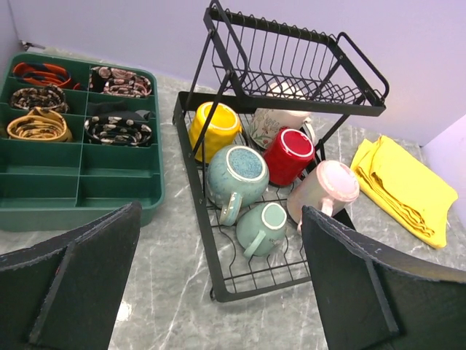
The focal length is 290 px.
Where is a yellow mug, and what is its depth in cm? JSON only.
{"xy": [223, 127], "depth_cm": 50.1}
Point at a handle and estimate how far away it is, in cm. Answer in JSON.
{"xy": [253, 247], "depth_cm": 45.3}
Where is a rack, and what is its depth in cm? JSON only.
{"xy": [258, 54], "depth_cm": 66.0}
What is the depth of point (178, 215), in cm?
50.3
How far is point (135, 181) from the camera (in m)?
0.448
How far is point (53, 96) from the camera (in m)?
0.469
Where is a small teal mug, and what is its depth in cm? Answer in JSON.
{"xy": [237, 170], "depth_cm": 45.6}
